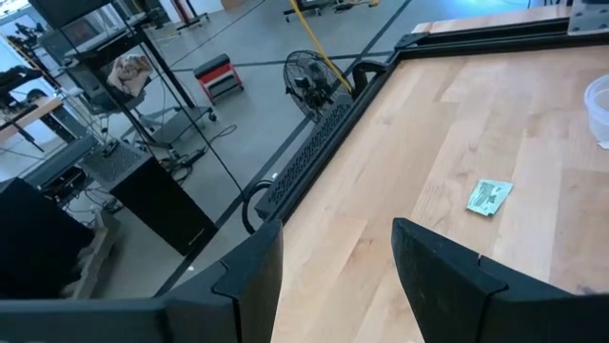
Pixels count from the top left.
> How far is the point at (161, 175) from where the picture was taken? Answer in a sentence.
The distance between the lens and the point at (161, 175) is 1.54 meters.
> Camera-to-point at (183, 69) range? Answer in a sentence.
The point at (183, 69) lies at roughly 4.30 meters from the camera.
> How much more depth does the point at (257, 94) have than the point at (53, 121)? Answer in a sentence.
The additional distance from the camera to the point at (257, 94), beyond the point at (53, 121), is 0.93 meters.
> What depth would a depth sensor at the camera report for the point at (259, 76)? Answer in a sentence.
From the lens, the point at (259, 76) is about 3.27 meters away.
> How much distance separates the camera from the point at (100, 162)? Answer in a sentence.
The range from the camera to the point at (100, 162) is 1.67 meters.
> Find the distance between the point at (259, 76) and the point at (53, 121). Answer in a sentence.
Measured in 3D, the distance from the point at (259, 76) to the point at (53, 121) is 1.84 meters.
